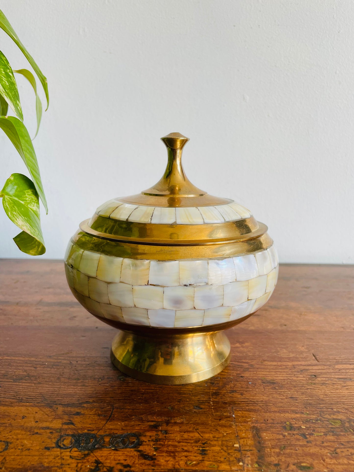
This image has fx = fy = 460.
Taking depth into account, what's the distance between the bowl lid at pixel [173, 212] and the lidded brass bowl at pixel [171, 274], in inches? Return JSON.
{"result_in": 1.8}
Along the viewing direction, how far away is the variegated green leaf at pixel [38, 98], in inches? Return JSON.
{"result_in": 13.2}
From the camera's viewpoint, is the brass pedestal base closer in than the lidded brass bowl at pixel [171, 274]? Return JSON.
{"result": false}
